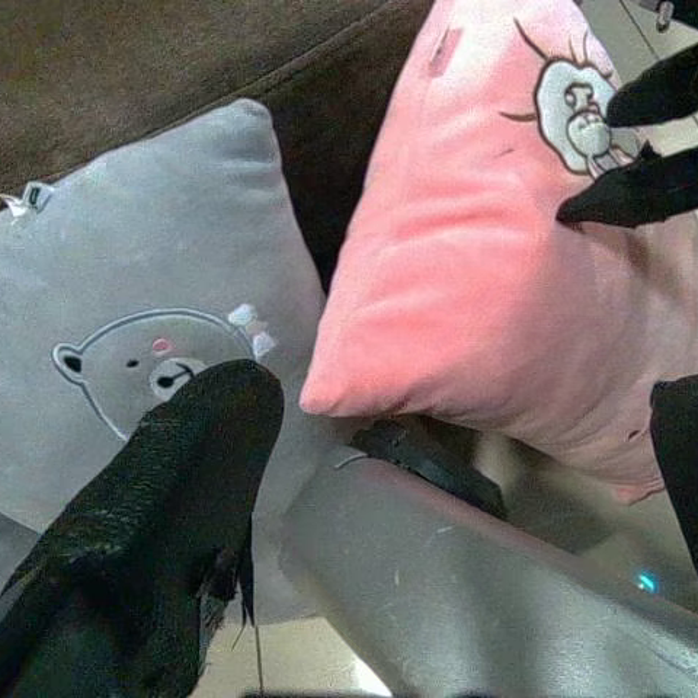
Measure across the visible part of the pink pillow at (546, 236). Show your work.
Physical size ≈ 22.5 cm
Edges: (491, 430), (600, 47)
Size in pixels = √((600 − 491)² + (430 − 47)²) = 398 px
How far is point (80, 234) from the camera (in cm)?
24.7
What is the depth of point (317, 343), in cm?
29.6
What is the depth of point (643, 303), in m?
0.35
